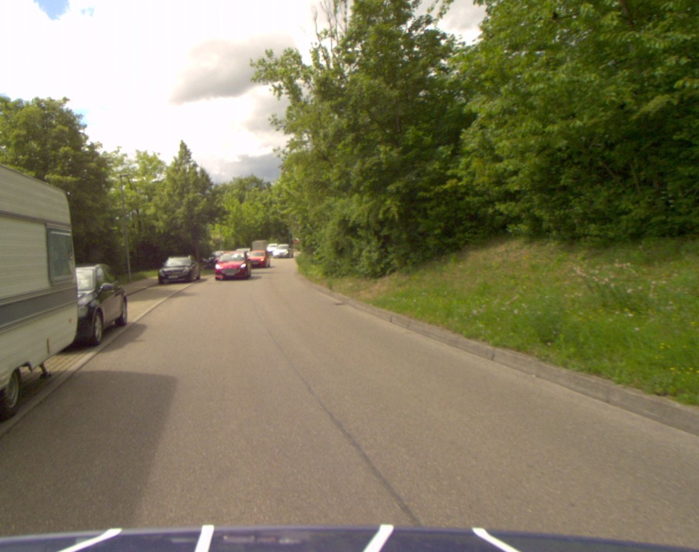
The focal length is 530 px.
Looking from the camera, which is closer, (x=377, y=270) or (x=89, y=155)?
(x=377, y=270)

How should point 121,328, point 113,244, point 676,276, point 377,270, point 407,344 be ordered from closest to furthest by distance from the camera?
point 676,276
point 407,344
point 121,328
point 377,270
point 113,244

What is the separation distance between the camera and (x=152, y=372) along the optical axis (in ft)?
24.1

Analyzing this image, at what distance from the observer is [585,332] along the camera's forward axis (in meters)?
7.24

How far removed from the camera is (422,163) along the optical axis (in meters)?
15.6

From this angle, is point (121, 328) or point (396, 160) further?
point (396, 160)

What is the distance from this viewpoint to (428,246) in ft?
51.0

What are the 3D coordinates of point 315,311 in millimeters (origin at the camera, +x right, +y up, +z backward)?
(-1078, -977, -15103)

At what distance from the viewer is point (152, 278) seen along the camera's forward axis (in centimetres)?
3227

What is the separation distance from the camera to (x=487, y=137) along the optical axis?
1264cm

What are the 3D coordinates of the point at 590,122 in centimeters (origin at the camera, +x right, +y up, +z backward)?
(326, 222, -869)

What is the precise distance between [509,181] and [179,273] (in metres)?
18.5

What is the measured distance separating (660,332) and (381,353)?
12.2 ft

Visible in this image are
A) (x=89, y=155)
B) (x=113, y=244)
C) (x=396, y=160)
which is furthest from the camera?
(x=113, y=244)

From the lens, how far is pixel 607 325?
25.5 ft

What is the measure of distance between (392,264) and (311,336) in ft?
24.6

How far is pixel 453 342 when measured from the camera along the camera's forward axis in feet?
29.4

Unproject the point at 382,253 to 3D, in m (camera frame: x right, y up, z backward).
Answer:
(0.80, 0.70, -17.05)

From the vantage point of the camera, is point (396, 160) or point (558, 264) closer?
point (558, 264)

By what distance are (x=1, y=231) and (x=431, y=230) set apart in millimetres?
12134

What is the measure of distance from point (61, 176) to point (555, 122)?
1556cm

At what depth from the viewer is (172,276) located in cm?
2605

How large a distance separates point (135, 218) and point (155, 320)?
93.5 ft
